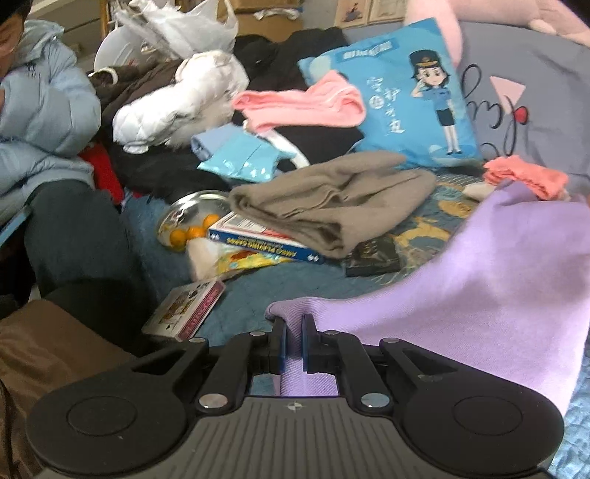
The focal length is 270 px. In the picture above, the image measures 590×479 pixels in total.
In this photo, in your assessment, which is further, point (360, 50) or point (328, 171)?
point (360, 50)

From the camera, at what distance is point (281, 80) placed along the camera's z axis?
0.674 meters

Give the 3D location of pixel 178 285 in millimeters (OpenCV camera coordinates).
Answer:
(-179, 43, 399)

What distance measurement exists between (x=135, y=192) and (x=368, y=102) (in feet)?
2.060

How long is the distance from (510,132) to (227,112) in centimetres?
75.8

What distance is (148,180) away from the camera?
22.14 inches

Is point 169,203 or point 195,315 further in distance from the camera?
point 169,203

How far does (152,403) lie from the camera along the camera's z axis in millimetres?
52

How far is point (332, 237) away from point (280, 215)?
0.228 ft

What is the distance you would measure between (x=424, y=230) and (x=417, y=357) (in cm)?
32.9

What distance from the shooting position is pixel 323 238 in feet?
1.088

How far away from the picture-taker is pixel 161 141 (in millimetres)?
615

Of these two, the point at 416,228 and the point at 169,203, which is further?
the point at 169,203

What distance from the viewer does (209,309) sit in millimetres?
304

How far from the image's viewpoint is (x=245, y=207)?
0.409 metres

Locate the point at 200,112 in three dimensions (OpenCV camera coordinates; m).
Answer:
(-0.240, -0.371, 0.602)

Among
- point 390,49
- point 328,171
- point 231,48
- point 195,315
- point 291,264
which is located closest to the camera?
point 195,315

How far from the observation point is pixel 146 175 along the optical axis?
0.567 meters

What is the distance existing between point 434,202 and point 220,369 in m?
0.472

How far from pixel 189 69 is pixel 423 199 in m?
0.642

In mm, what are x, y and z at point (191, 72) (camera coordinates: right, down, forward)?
(-262, -474, 550)

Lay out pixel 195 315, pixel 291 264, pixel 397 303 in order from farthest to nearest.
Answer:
pixel 291 264, pixel 195 315, pixel 397 303

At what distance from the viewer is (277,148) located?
1.563 feet
